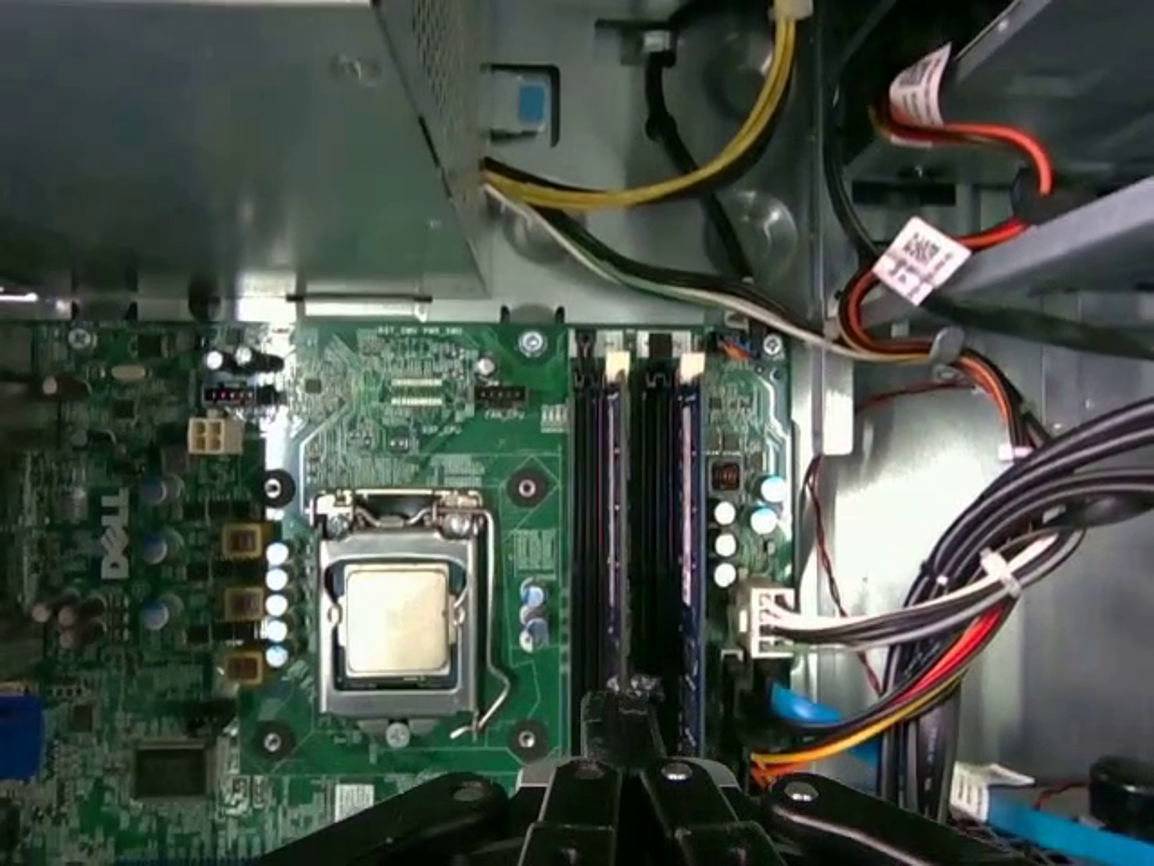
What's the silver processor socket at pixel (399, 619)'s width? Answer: approx. 0.050 m
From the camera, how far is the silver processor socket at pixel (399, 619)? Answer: approx. 0.205 m
